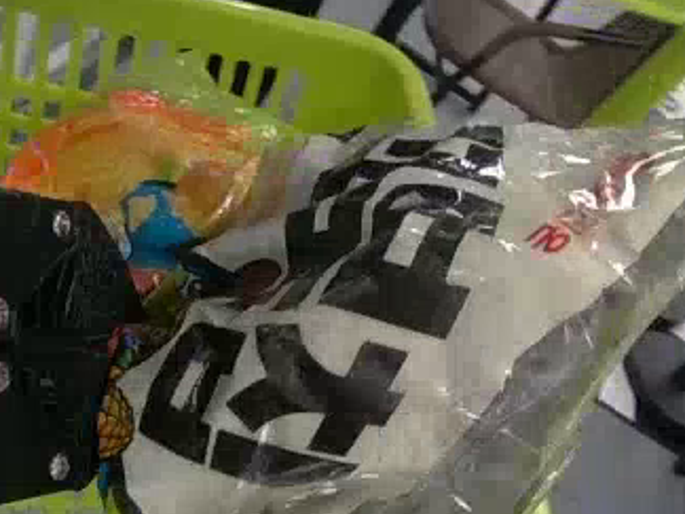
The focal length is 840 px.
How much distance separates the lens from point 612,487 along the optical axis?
169.7 centimetres

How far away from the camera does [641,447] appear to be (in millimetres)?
1818

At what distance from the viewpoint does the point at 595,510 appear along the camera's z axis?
1.628 m

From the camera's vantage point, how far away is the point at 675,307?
87.10 inches

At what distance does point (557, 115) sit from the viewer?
64.19 inches

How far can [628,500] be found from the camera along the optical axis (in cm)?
168.9

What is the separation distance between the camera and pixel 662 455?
183.2cm

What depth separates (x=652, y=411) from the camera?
1.872m
